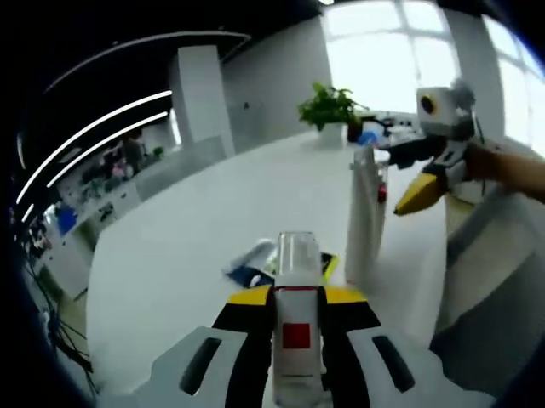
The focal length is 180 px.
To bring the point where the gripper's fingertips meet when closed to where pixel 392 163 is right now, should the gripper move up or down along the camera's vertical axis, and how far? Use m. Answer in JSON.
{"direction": "up", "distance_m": 0.115}

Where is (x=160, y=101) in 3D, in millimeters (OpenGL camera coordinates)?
(-3325, 2758, -3110)

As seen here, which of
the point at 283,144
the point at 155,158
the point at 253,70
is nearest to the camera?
the point at 283,144

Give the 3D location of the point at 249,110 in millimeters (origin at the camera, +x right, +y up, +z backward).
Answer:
(-704, 1697, -2712)

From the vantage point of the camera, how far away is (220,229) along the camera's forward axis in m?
0.401

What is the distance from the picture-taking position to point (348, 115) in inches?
34.66

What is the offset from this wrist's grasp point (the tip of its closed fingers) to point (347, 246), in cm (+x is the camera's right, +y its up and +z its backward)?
(6.0, 1.3, -4.6)

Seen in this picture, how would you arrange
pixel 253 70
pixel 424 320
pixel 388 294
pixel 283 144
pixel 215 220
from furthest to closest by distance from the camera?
pixel 253 70 → pixel 283 144 → pixel 215 220 → pixel 388 294 → pixel 424 320

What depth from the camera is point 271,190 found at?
0.534 metres

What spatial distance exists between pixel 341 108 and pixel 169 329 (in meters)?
1.098

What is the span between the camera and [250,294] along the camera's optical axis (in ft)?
0.303

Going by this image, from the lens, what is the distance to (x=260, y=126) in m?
2.792

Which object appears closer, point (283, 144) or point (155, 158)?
point (283, 144)

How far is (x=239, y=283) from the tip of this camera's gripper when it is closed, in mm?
164

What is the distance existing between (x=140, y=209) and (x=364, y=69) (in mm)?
2536

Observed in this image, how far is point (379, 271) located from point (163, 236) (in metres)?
0.512

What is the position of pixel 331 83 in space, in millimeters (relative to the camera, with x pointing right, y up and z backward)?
(541, 1638, -1905)

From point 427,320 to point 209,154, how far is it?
6.880ft

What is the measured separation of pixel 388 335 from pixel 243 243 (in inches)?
12.57

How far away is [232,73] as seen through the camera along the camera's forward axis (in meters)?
2.439

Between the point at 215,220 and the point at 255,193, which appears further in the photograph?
the point at 255,193

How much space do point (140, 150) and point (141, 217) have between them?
335.1 centimetres

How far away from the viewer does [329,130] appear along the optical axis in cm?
89.8

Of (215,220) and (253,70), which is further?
(253,70)

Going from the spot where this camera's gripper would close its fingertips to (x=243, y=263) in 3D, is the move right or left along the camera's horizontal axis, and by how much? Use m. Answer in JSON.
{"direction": "left", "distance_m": 0.076}

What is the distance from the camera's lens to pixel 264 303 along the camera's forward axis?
83 millimetres

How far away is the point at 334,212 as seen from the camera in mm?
382
